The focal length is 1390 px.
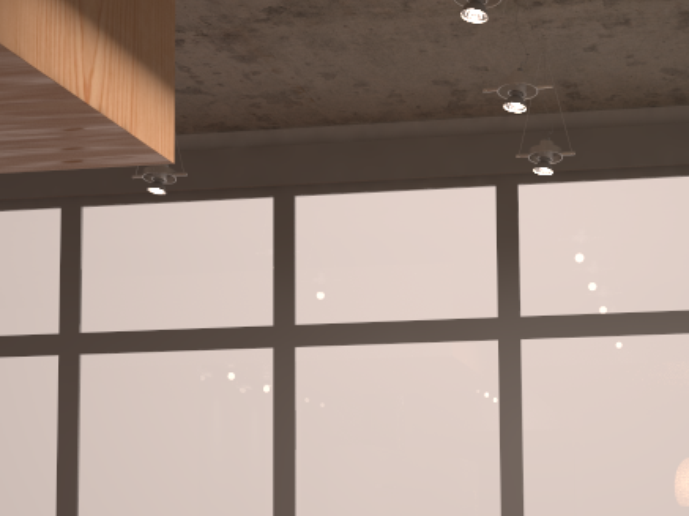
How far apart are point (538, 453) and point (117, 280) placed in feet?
6.91

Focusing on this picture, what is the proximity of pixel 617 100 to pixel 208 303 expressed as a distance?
2.04 meters

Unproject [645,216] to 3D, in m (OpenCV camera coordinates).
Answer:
(1.31, -0.18, 6.00)

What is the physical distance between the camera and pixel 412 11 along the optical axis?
16.6 ft

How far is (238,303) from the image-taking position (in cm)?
639

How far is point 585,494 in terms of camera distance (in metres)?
5.84

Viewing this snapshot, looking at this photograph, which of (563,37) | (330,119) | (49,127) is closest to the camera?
(49,127)

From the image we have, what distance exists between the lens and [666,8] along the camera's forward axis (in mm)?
4961

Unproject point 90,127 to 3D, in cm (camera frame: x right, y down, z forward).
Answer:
(-65, -33, 376)

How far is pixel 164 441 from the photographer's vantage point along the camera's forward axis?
6356mm

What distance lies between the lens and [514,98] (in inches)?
178

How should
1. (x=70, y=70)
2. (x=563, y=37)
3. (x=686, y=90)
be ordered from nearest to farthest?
1. (x=70, y=70)
2. (x=563, y=37)
3. (x=686, y=90)

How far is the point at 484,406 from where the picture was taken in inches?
237

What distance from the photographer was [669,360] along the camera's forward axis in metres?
5.85

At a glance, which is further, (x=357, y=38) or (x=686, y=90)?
(x=686, y=90)

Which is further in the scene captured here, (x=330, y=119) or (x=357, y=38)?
(x=330, y=119)

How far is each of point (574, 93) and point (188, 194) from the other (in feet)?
6.04

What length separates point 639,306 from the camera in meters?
5.93

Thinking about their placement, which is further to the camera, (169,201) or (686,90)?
(169,201)

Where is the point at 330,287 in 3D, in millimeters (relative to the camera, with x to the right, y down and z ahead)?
(-60, 137, 6295)

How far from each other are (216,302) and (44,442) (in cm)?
102

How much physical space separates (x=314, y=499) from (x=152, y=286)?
1.25 meters

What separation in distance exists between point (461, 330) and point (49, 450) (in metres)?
1.97
